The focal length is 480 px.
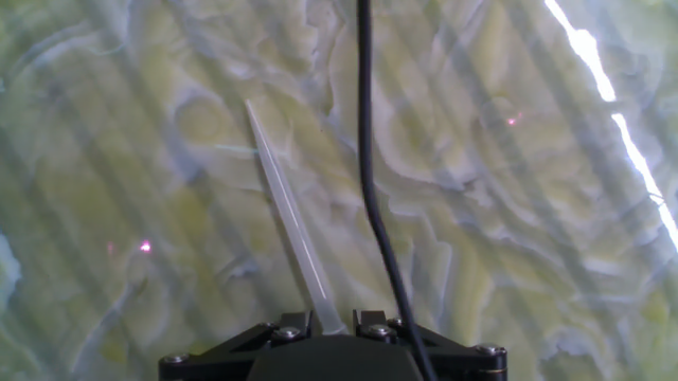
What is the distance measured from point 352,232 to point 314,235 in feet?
0.071

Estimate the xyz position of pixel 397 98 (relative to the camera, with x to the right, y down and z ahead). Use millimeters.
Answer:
(31, -48, 266)

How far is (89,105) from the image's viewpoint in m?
0.261

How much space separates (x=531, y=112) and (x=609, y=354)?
0.478ft

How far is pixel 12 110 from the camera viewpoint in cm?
26.0

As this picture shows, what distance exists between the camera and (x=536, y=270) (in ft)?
0.894

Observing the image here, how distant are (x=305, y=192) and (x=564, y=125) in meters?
0.149

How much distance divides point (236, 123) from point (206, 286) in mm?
93

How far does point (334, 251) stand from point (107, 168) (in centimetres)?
13.2

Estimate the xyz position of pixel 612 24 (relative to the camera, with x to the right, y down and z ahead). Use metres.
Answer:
(0.150, -0.089, 0.266)

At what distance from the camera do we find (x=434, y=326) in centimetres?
27.3

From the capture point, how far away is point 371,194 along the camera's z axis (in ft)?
0.880

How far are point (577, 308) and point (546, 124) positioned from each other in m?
0.106

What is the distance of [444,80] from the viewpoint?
0.266 metres

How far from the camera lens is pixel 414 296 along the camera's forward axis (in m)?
0.272

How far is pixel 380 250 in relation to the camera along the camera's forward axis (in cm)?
27.0

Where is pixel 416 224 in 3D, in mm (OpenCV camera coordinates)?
(42, 22, 270)

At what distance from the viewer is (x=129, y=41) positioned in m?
0.260
